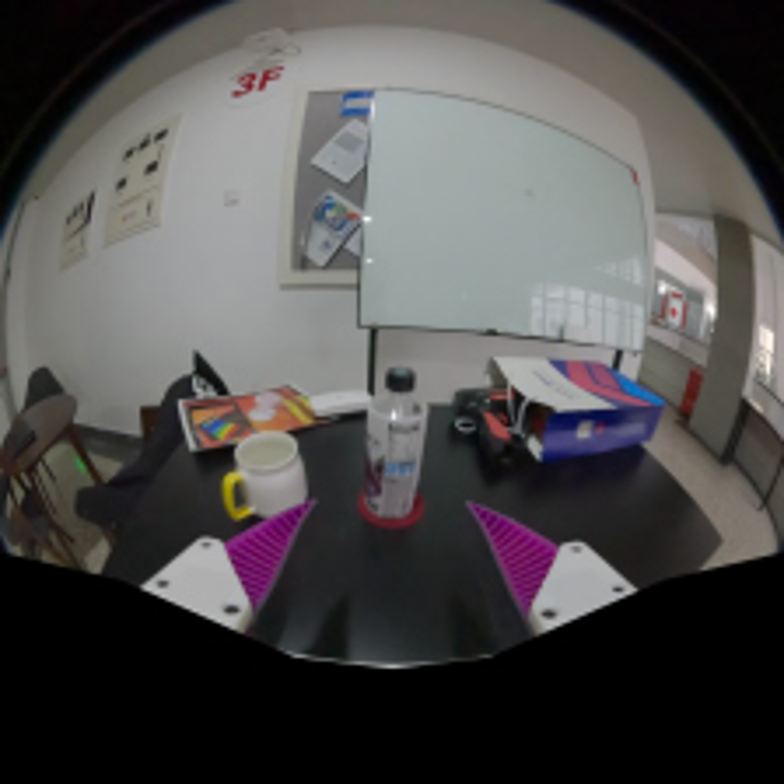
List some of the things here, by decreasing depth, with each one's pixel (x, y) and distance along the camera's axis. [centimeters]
gray bulletin board: [295, 201]; 106.6 cm
framed wall poster: [327, 159]; 99.4 cm
whiteboard: [477, 218]; 81.0 cm
colorful magazine: [218, 421]; 53.8 cm
blue cardboard box: [572, 407]; 46.8 cm
red round coaster: [414, 516]; 37.1 cm
white mug: [271, 467]; 31.6 cm
clear plastic bottle: [397, 421]; 30.4 cm

